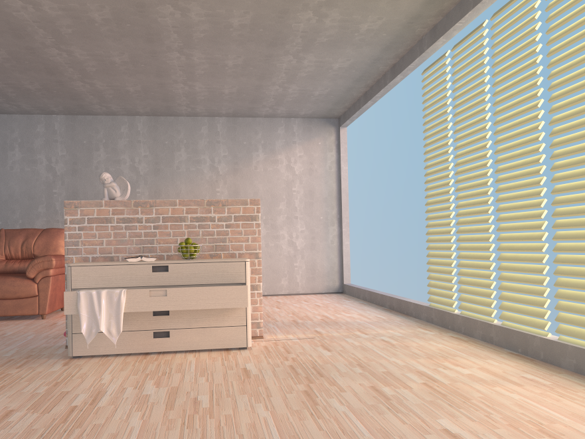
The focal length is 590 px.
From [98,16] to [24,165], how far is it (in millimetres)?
3848

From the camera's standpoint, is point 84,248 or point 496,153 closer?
point 496,153

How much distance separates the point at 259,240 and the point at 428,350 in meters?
1.49

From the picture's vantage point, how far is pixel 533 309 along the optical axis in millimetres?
3492

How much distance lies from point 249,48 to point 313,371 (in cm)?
320

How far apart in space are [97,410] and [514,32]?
3.17 metres

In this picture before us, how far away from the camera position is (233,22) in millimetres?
4700

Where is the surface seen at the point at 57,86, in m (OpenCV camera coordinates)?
(-2.53, -1.44, 6.43)

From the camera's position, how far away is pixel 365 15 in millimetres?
4604

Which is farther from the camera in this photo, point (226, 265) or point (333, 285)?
point (333, 285)

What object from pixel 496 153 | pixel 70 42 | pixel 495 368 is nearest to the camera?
pixel 495 368

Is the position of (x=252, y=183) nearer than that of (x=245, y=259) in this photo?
No

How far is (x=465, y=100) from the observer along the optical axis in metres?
4.34

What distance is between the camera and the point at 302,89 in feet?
22.1

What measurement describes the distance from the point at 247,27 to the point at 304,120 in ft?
11.5

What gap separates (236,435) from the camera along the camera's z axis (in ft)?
7.13

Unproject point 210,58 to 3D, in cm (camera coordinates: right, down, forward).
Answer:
(-77, -151, 560)

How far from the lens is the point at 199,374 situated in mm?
3225

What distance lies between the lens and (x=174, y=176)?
26.2ft

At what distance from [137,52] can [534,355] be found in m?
4.13

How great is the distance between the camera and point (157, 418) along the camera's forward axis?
243 cm

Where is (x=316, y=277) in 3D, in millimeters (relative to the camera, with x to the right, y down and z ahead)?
(335, 808, 8212)

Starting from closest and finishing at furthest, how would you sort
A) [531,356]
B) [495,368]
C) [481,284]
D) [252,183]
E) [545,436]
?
[545,436] → [495,368] → [531,356] → [481,284] → [252,183]
